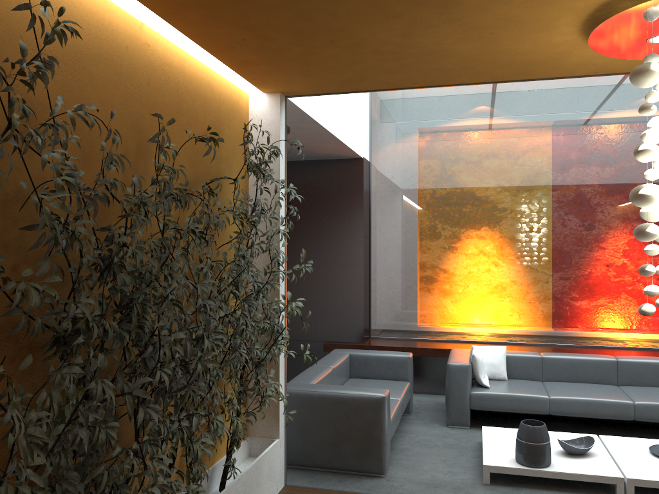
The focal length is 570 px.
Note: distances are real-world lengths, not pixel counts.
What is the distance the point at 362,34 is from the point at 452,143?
4.66 metres

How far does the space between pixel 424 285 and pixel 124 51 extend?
554 centimetres

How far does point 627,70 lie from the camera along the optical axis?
375cm

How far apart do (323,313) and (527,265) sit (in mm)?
2697

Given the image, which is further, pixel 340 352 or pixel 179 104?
pixel 340 352

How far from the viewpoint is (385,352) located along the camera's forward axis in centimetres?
639

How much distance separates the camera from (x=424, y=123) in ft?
25.1

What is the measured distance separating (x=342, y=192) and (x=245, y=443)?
3946 millimetres

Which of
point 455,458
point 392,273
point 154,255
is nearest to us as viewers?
point 154,255

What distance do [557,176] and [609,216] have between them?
2.60ft

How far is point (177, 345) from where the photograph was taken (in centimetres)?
223

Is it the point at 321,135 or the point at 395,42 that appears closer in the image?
the point at 395,42

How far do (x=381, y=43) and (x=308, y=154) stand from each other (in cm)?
390

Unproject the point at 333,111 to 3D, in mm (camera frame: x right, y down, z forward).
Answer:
(36, -1388, 5849)

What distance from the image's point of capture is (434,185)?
7611mm

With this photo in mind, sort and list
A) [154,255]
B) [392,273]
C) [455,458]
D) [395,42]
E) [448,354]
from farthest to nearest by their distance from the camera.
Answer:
[392,273] → [448,354] → [455,458] → [395,42] → [154,255]

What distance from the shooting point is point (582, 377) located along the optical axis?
6130mm

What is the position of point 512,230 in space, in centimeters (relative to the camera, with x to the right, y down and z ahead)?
(236, -21, 736)

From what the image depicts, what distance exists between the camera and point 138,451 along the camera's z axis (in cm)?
292

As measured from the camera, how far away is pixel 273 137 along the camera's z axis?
4.29 m

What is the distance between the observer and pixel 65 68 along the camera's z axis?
2.41 metres

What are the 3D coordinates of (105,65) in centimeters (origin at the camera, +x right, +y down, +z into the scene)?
(-105, -85, 266)

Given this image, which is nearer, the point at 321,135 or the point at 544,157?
the point at 321,135
